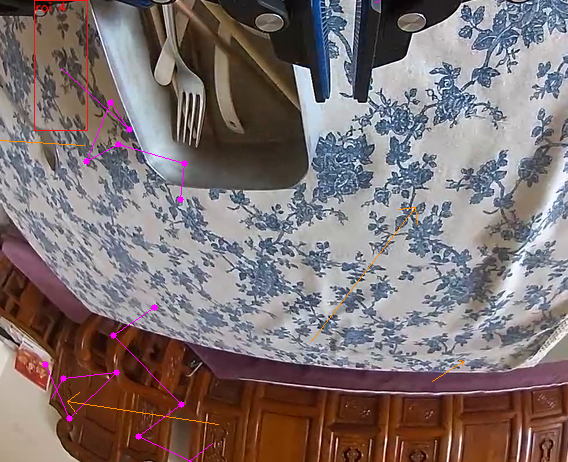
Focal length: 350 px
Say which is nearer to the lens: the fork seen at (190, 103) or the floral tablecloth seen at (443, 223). The fork
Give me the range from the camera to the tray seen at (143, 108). 22.4 centimeters
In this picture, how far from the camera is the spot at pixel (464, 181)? 24.8 centimeters
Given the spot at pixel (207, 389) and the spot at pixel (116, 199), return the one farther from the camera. The spot at pixel (207, 389)
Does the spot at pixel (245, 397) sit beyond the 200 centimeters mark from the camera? No
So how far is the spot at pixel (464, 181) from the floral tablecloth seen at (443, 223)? 5.2 centimeters
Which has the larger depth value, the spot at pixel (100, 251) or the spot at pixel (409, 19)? The spot at pixel (100, 251)
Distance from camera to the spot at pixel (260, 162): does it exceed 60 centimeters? No
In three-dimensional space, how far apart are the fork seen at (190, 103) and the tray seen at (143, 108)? 3.4 centimeters
